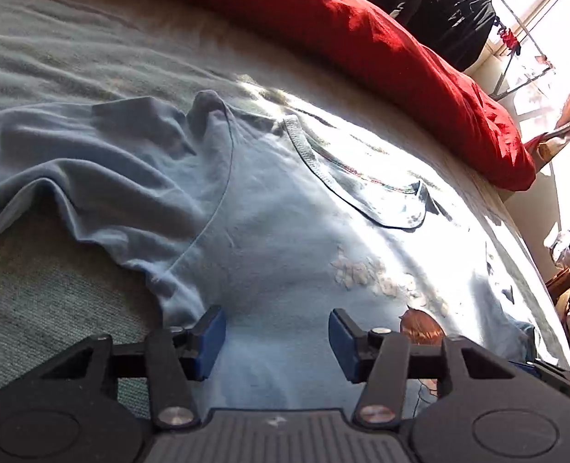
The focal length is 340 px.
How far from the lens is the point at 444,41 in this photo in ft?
4.887

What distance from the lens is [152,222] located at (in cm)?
16.0

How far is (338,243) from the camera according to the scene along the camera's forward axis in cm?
24.0

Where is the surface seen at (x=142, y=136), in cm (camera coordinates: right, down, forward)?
(-9.2, -6.2, 20.2)

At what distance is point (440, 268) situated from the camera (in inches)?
12.12

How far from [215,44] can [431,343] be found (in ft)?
1.327

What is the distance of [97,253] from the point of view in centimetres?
13.9

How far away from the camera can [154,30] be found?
0.329m

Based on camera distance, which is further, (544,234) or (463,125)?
(544,234)

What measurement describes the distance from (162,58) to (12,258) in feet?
0.852

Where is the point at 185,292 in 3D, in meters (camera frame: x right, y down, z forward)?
(-0.043, 0.026, 0.143)

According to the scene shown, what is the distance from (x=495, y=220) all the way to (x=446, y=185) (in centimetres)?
22.7

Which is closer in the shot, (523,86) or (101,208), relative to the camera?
(101,208)

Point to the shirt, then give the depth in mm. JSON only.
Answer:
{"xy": [262, 219], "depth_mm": 211}

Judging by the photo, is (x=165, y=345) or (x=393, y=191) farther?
(x=393, y=191)

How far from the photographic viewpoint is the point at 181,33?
1.175 ft

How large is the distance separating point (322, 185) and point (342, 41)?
0.368 metres

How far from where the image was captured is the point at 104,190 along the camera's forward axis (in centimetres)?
15.1
